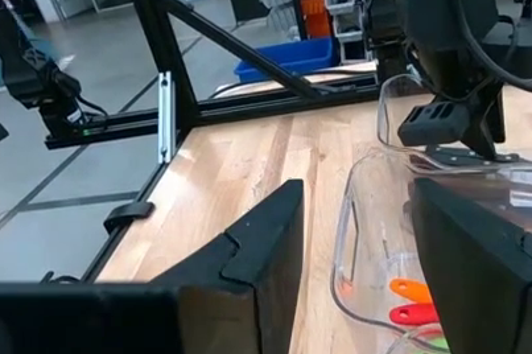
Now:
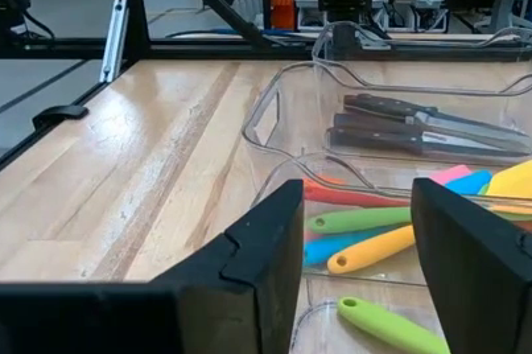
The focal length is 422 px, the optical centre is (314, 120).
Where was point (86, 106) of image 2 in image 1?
[151, 200]
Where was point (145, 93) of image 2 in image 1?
[205, 172]
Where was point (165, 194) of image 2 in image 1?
hidden
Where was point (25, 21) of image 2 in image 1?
[79, 106]
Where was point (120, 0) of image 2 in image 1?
[165, 75]
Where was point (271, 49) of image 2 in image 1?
[322, 98]
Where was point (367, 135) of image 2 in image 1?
hidden
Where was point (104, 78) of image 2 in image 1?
[163, 159]
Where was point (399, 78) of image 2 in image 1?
hidden
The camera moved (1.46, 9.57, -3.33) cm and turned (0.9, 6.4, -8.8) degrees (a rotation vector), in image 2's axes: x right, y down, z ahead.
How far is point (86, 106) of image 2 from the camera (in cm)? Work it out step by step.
In image 1: (151, 200)
Lens distortion: small
Without the rotation = (151, 200) rotated by (-0.9, -6.4, 8.8) degrees = (82, 180)
Disparity in y = 180 - 106 = 74 px
Pixels from centre = 180 - 120 = 60 px
Depth = (focal length · move down - pixels from centre · move ahead) / disparity = (422 · 9.57 - 60 · (-3.33)) / 74 = (4038.54 - (-199.8)) / 74 = 4238.34 / 74 = 57.3 cm
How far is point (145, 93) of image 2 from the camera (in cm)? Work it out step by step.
In image 1: (205, 172)
Lens distortion: small
Without the rotation = (205, 172) rotated by (-0.9, -6.4, 8.8) degrees = (145, 159)
Disparity in y = 159 - 93 = 66 px
Pixels from centre = 159 - 120 = 39 px
Depth = (focal length · move down - pixels from centre · move ahead) / disparity = (422 · 9.57 - 39 · (-3.33)) / 66 = (4038.54 - (-129.87)) / 66 = 4168.41 / 66 = 63.2 cm
